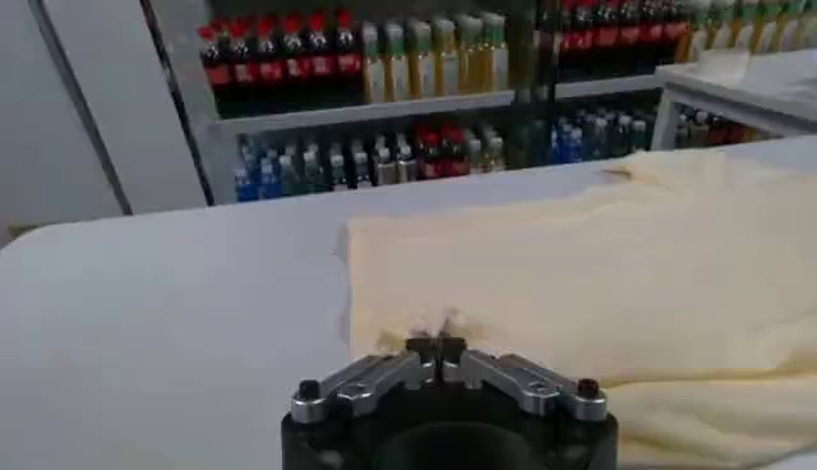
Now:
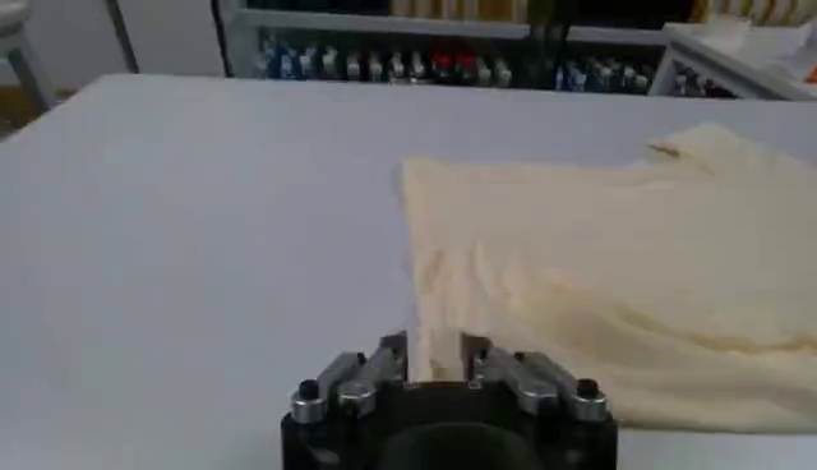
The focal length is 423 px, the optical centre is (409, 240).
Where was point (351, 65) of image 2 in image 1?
[335, 158]
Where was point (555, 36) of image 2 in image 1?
[542, 96]
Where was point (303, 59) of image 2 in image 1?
[283, 159]
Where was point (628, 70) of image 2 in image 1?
[624, 118]
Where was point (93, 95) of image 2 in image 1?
[4, 260]
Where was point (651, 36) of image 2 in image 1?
[645, 81]
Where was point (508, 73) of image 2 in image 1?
[499, 140]
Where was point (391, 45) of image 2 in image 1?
[373, 131]
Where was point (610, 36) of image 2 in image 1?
[598, 87]
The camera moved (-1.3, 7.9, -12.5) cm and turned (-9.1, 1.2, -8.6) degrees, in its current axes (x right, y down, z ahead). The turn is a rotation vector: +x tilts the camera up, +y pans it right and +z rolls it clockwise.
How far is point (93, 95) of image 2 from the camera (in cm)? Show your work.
Same point in image 1: (4, 260)
Lens distortion: small
With the camera's turn undone = (4, 260) rotated by (9.1, -1.2, 8.6) degrees = (-14, 128)
Disparity in x = -14 − 93 = -107 px
Pixels from centre = -14 − 409 = -423 px
Depth = (focal length × move right − pixels from centre × move ahead) ÷ disparity = (423 × (-1.3) − (-423) × (-12.5)) ÷ (-107) = (-549.9 − 5287.5) ÷ (-107) = -5837.4 ÷ (-107) = 54.6 cm
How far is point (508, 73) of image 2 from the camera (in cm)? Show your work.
Same point in image 1: (499, 140)
Lens distortion: small
With the camera's turn undone = (499, 140) rotated by (9.1, -1.2, 8.6) degrees = (514, 82)
Disparity in y = 82 − 73 = 9 px, too small to triangulate
Depth by eye ≈ 140.2 cm
